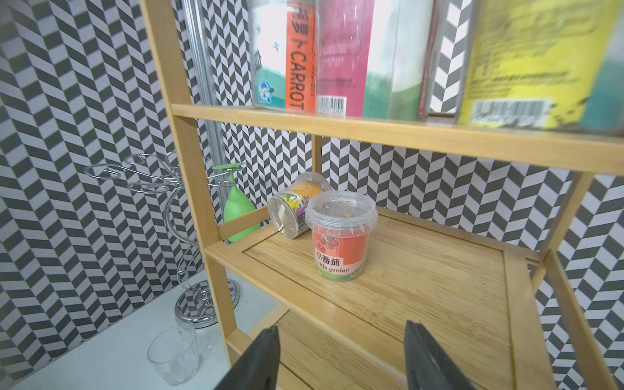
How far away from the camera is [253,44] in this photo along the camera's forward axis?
7.37 inches

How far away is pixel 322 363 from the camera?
0.891 feet

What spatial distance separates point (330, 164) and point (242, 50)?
0.336 m

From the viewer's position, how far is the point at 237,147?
67.6 centimetres

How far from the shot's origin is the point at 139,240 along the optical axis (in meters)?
0.645

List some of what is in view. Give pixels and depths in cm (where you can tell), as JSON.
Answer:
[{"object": "green goblet", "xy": [239, 212]}, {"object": "shelf", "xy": [441, 273], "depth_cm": 22.6}, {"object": "chrome stand", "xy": [194, 305], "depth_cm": 54.7}]

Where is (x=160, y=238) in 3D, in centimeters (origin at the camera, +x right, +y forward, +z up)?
(-45.3, 68.8, -12.4)

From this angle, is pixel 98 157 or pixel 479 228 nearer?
pixel 479 228

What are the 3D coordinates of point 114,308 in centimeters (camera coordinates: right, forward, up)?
(-53.2, 62.0, -28.8)

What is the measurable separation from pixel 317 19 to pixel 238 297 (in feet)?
1.942

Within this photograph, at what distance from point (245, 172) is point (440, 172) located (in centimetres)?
52.0

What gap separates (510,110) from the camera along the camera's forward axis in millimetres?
104

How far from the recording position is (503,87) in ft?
0.345

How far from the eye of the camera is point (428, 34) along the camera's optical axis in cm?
13.1

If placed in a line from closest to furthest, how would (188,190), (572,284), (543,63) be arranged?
(543,63)
(188,190)
(572,284)

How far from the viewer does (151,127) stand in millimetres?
616

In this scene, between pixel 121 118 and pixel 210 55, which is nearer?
pixel 121 118

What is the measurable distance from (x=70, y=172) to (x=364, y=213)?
2.134 ft
